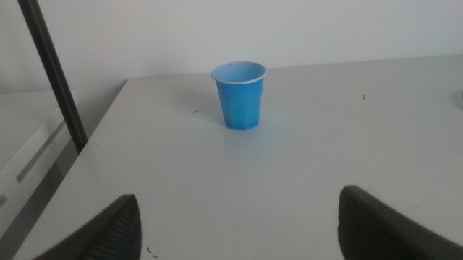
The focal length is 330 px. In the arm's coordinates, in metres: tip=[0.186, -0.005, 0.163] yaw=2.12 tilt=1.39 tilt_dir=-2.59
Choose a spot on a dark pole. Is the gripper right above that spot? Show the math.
Dark pole: at (54, 76)
Spot straight below the gripper: below the image
Gap right in the image: about -0.222 m
Gap up in the image: about 0.301 m
Image right, in the arm's axes = (cos(yaw), sin(yaw)) = (cos(2.12), sin(2.12)) = (-0.522, 0.853)
Image up, in the arm's axes = (-sin(yaw), cos(yaw)) = (-0.853, -0.522)
Move = gap right * image right + gap up * image up = -0.222 * (-0.522, 0.853) + 0.301 * (-0.853, -0.522) = (-0.141, -0.346) m
Goal = tip + move = (0.186, -0.005) + (-0.141, -0.346) = (0.045, -0.351) m
Length of the move = sqrt((-0.141)^2 + (-0.346)^2) = 0.374 m
Lined up (within 0.02 m)? 0.374 >= 0.02, so no
